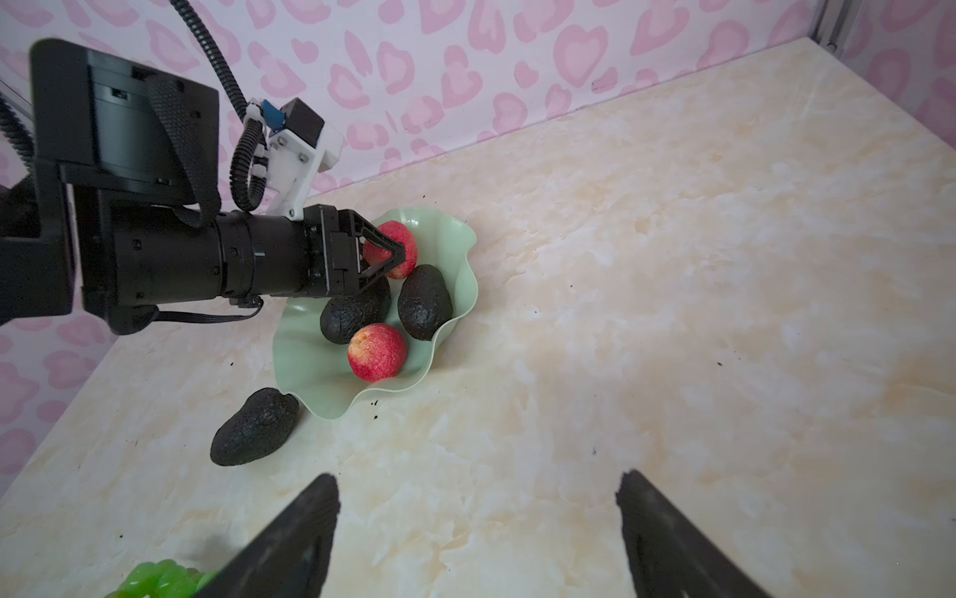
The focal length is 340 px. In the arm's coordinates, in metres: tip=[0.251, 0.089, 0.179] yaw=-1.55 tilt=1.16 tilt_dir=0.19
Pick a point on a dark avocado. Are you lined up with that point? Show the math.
Dark avocado: at (350, 314)
Going straight down, the gripper lands at: (563, 540)
Error right in the image ≈ -0.180 m
Error up in the image ≈ 0.186 m
Image right, in the arm's axes = (cos(yaw), sin(yaw)) = (cos(-1.55), sin(-1.55)) = (0.021, -1.000)
Image up, in the arm's axes = (-sin(yaw), cos(yaw)) = (1.000, 0.021)
Move = error right × image right + error up × image up = -0.180 × (0.021, -1.000) + 0.186 × (1.000, 0.021) = (0.182, 0.184) m
Target = tip + move = (0.251, 0.089) + (0.182, 0.184) = (0.433, 0.273) m
Distance to move = √(0.182² + 0.184²) = 0.259 m
Lined up (within 0.02 m)? 0.259 ≥ 0.02, so no
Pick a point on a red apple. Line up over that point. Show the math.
Red apple: at (376, 347)
Going straight down, the gripper lands at: (563, 540)
Error right in the image ≈ -0.141 m
Error up in the image ≈ 0.142 m
Image right, in the arm's axes = (cos(yaw), sin(yaw)) = (cos(-1.55), sin(-1.55)) = (0.021, -1.000)
Image up, in the arm's axes = (-sin(yaw), cos(yaw)) = (1.000, 0.021)
Move = error right × image right + error up × image up = -0.141 × (0.021, -1.000) + 0.142 × (1.000, 0.021) = (0.139, 0.144) m
Target = tip + move = (0.251, 0.089) + (0.139, 0.144) = (0.390, 0.233) m
Distance to move = √(0.139² + 0.144²) = 0.200 m
Lined up before moving (within 0.02 m)? 0.200 ≥ 0.02, so no
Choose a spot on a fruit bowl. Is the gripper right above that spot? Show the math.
Fruit bowl: at (313, 370)
Going straight down, the gripper lands at: (563, 540)
Error right in the image ≈ -0.215 m
Error up in the image ≈ 0.136 m
Image right, in the arm's axes = (cos(yaw), sin(yaw)) = (cos(-1.55), sin(-1.55)) = (0.021, -1.000)
Image up, in the arm's axes = (-sin(yaw), cos(yaw)) = (1.000, 0.021)
Move = error right × image right + error up × image up = -0.215 × (0.021, -1.000) + 0.136 × (1.000, 0.021) = (0.131, 0.218) m
Target = tip + move = (0.251, 0.089) + (0.131, 0.218) = (0.382, 0.307) m
Distance to move = √(0.131² + 0.218²) = 0.254 m
Lined up (within 0.02 m)? 0.254 ≥ 0.02, so no
